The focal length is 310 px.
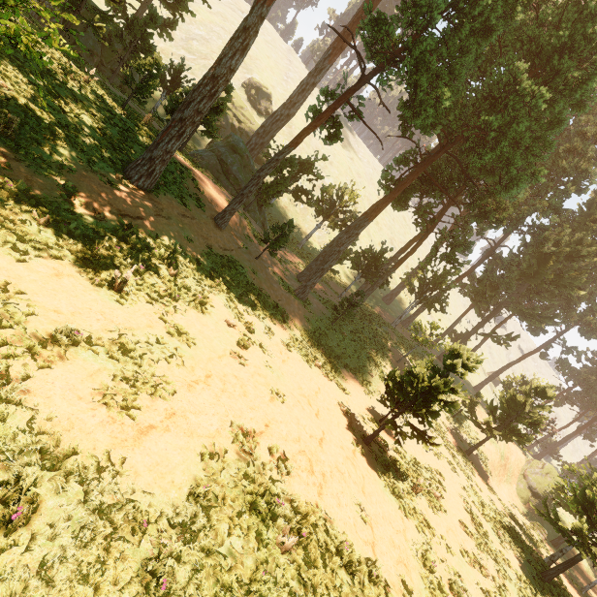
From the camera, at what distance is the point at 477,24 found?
47.6ft

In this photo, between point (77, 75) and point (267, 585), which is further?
point (77, 75)

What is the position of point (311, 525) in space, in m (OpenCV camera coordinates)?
(0.28, 4.86, 6.58)

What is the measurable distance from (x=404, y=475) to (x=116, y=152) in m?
19.5

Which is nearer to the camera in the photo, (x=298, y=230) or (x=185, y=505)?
(x=185, y=505)

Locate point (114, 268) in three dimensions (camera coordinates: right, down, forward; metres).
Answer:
(-5.50, -0.88, 9.32)

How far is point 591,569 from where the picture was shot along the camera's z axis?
3149 centimetres

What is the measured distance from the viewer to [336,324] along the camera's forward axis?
25486 millimetres

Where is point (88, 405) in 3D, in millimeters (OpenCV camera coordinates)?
(-3669, 1875, 5420)

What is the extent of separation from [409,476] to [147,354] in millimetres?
13311

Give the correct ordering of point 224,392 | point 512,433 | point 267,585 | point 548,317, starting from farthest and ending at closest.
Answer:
1. point 548,317
2. point 512,433
3. point 224,392
4. point 267,585

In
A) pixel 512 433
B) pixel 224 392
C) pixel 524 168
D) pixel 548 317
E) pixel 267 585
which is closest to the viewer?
pixel 267 585

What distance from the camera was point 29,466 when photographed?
4.13m

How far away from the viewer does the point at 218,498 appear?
5564 millimetres

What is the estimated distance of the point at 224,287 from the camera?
1459 cm

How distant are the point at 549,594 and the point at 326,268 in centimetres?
2122

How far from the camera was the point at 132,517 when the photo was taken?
14.6 feet

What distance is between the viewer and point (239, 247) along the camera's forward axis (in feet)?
66.2

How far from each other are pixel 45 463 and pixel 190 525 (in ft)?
7.54

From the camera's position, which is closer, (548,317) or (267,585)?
(267,585)

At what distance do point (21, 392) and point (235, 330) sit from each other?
7496 mm

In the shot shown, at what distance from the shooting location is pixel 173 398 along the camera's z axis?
696 cm

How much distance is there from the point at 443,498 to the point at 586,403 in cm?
5991
